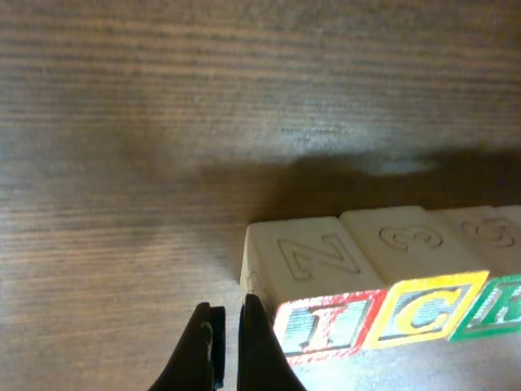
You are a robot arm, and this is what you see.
Next: overall length of the wooden cube @ (313, 280). Measure in centimetres. about 4.5 centimeters
